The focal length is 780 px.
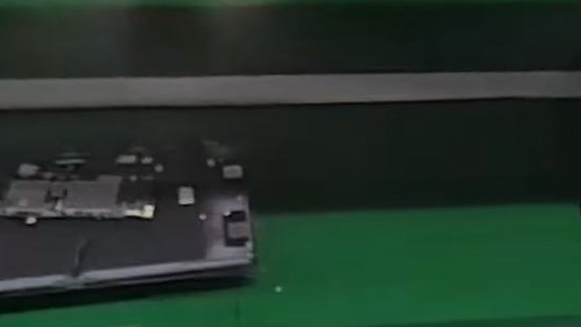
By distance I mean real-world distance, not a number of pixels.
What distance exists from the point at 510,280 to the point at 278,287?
0.556 feet

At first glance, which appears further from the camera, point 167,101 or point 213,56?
point 213,56

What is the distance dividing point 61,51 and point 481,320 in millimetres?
824

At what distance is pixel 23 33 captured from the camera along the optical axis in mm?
1133

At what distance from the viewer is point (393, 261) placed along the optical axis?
0.560 meters

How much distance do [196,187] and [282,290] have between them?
122 mm

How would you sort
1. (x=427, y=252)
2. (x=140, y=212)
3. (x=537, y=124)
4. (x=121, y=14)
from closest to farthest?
(x=427, y=252) → (x=140, y=212) → (x=537, y=124) → (x=121, y=14)

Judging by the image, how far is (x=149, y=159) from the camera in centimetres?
67.1

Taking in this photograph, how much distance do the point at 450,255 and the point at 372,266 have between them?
57mm

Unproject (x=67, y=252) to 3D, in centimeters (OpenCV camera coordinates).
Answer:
(-16.3, 6.6, 58.8)

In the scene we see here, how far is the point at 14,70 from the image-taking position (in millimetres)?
1137

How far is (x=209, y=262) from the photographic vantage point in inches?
22.77

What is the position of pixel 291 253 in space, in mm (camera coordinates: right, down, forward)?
(1, 67, 574)

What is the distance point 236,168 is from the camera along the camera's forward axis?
65.4 centimetres

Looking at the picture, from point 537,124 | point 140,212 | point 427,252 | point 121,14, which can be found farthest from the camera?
point 121,14

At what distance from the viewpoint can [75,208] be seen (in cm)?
62.1

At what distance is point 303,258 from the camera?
572 mm

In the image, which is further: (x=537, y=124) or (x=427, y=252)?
(x=537, y=124)

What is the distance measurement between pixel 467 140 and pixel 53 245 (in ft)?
1.285

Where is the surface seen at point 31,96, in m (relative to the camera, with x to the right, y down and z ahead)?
(-0.253, -0.065, 0.804)

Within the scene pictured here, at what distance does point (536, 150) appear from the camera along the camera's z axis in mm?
739

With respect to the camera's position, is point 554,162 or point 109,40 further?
point 109,40

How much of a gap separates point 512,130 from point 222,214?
307 millimetres
